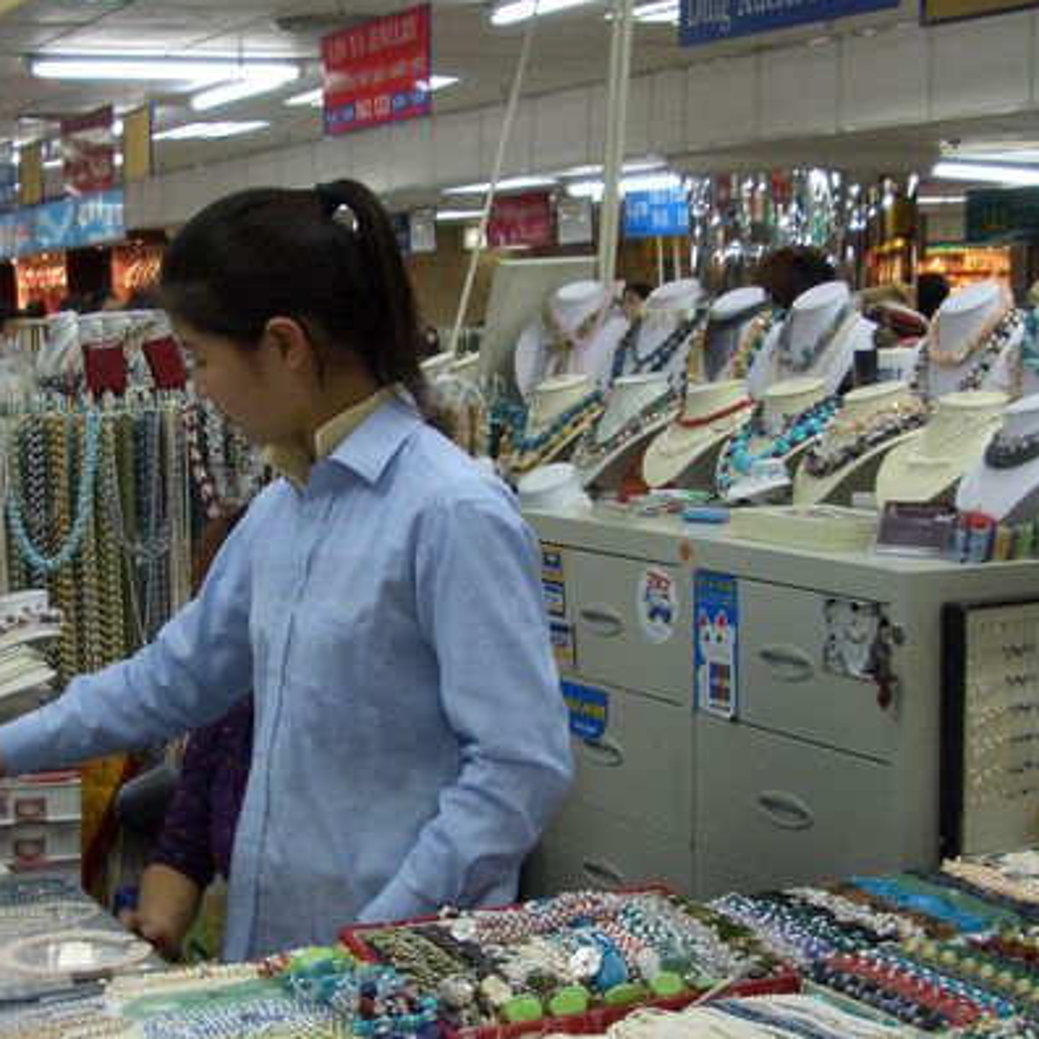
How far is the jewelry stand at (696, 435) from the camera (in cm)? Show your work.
Endpoints: (728, 380), (662, 491)
Physical span ~ 19.6 cm
Apparent span = sqrt((728 - 662)**2 + (491 - 380)**2) = 129 px
Focal length ~ 2120 px
Distance from the camera = focal length * physical span / apparent span = 2120 * 19.6 / 129 = 322.1 cm
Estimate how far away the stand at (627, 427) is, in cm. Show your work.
Endpoints: (662, 372), (589, 492)
Physical span ~ 21.8 cm
Apparent span = sqrt((662 - 589)**2 + (492 - 372)**2) = 140 px
Distance from the camera = focal length * physical span / apparent span = 2120 * 21.8 / 140 = 330.1 cm
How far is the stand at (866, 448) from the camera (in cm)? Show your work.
Endpoints: (906, 384), (801, 505)
Physical span ~ 24.6 cm
Apparent span = sqrt((906 - 801)**2 + (505 - 384)**2) = 160 px
Distance from the camera = focal length * physical span / apparent span = 2120 * 24.6 / 160 = 325.9 cm
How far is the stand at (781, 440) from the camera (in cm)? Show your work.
Endpoints: (809, 376), (733, 505)
Physical span ~ 24.1 cm
Apparent span = sqrt((809 - 733)**2 + (505 - 376)**2) = 150 px
Distance from the camera = focal length * physical span / apparent span = 2120 * 24.1 / 150 = 340.6 cm
